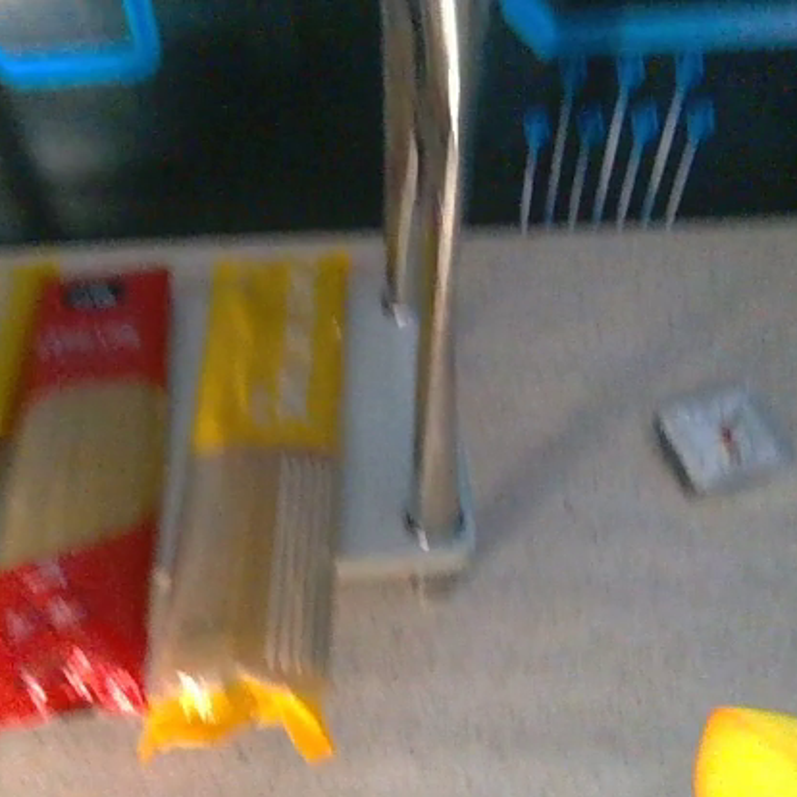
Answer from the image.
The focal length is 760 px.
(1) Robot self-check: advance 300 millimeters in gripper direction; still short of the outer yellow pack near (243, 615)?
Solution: No.
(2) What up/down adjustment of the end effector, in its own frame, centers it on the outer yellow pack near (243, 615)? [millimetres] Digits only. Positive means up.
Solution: -126
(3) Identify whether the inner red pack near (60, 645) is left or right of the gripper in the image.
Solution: left
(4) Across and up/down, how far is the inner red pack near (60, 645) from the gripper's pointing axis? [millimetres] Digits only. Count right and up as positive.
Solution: [-109, -139]
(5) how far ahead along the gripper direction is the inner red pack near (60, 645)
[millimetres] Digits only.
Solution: 188
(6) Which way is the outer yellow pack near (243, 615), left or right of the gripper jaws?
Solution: left
